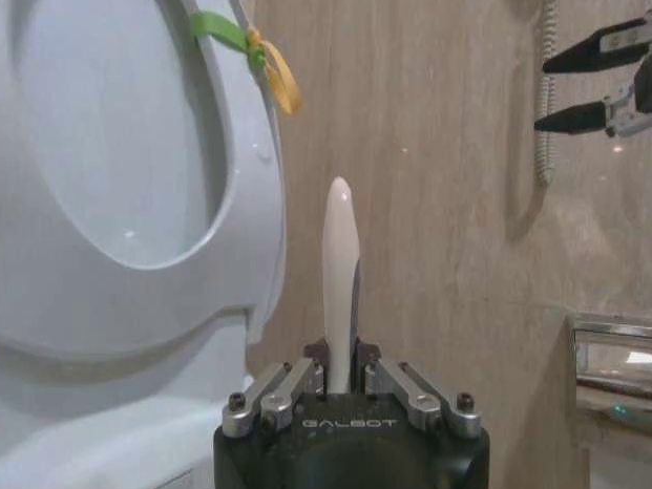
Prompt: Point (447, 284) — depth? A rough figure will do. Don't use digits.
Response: twenty-five inches

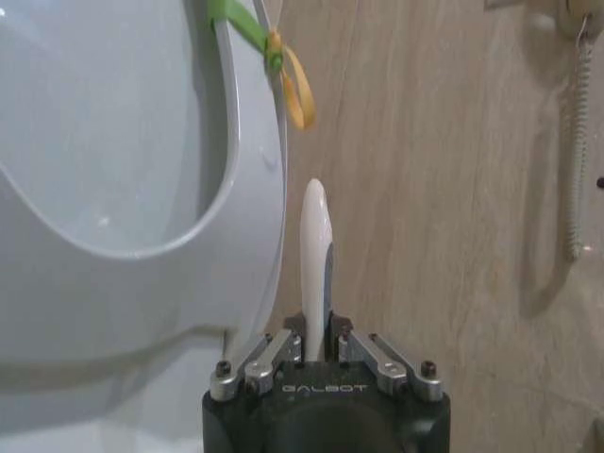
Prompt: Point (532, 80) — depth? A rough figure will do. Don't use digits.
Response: twenty-one inches

